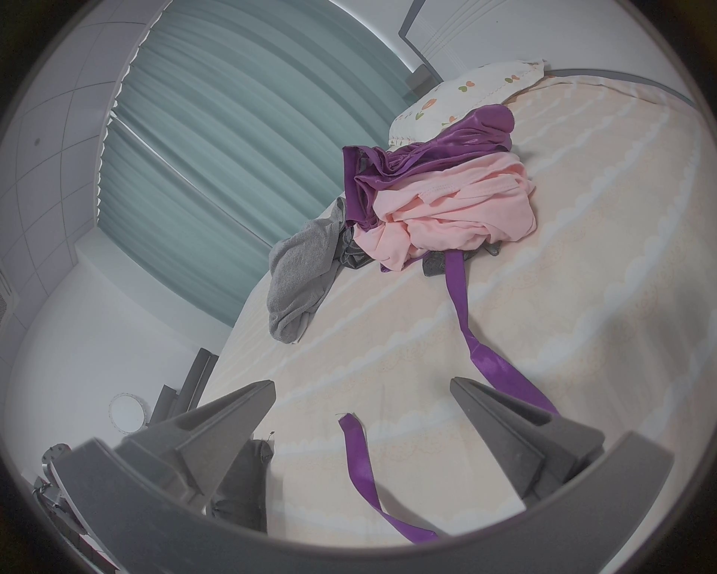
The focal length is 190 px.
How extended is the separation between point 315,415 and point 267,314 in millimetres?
520

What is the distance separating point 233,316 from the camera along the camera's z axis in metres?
2.298

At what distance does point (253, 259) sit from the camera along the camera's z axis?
5.631 ft

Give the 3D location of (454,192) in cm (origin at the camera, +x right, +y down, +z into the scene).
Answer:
(8.7, -8.5, 15.3)

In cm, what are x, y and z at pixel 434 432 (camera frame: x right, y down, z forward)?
(5.3, 10.1, 11.0)

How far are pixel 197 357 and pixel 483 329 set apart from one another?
9.495ft

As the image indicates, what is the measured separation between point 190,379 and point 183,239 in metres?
1.613

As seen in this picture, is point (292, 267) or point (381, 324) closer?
point (381, 324)

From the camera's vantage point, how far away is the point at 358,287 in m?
0.300

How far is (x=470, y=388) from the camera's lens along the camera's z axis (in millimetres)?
71

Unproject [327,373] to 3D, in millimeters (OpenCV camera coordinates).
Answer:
(-38, 108, 232)

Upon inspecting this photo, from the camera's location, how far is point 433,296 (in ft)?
0.606

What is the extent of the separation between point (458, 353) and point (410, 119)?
629 mm

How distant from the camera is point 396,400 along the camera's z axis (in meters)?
0.148

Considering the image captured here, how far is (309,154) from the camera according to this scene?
1.162 m

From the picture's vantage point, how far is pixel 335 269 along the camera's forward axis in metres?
0.388

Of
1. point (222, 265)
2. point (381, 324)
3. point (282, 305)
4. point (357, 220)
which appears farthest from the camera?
point (222, 265)

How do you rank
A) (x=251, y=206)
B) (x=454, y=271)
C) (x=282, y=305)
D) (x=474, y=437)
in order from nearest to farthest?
1. (x=474, y=437)
2. (x=454, y=271)
3. (x=282, y=305)
4. (x=251, y=206)

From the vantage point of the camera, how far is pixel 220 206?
135.4 centimetres

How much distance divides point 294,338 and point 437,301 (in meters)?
0.266

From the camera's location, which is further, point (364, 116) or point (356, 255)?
point (364, 116)

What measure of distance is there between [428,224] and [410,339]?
112 millimetres
